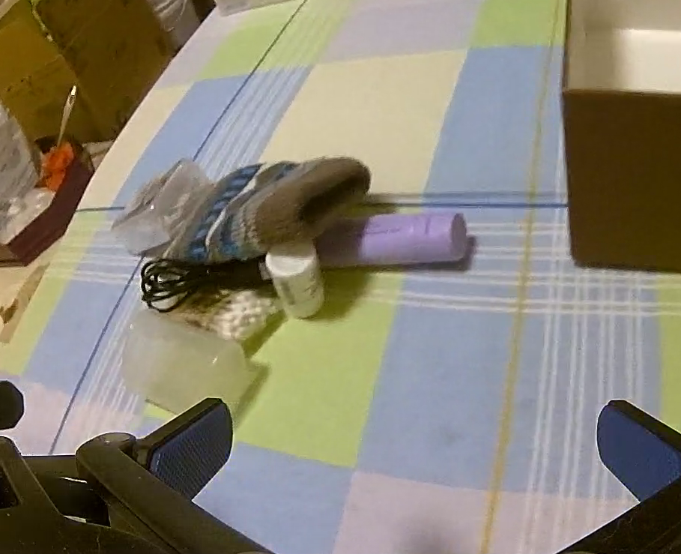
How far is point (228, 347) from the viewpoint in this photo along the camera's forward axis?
0.30 meters

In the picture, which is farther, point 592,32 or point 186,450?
point 592,32

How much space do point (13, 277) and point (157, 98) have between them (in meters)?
0.66

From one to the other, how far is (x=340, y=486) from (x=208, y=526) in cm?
21.0

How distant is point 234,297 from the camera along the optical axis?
13.14 inches

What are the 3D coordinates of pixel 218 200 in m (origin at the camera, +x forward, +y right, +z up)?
(0.355, -0.079, 0.049)

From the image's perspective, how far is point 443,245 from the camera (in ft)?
1.00

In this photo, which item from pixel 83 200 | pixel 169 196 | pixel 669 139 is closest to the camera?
pixel 669 139

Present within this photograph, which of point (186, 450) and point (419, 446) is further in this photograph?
point (419, 446)

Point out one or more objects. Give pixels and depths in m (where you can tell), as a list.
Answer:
- clear plastic case (183, 363)
- purple tube (397, 239): 0.319 m
- small white bottle (294, 280): 0.303 m
- black cord (183, 280)

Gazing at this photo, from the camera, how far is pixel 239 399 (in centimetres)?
31.7

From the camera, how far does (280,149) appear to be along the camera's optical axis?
441 millimetres

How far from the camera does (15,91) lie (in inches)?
41.89

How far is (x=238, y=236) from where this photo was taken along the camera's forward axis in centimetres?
30.8

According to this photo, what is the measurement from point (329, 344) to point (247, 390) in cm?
5.5

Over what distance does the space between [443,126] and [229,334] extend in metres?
0.21

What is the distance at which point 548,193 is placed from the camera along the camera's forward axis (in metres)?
0.33

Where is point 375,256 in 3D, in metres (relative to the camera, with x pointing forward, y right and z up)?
(0.327, 0.020, 0.012)
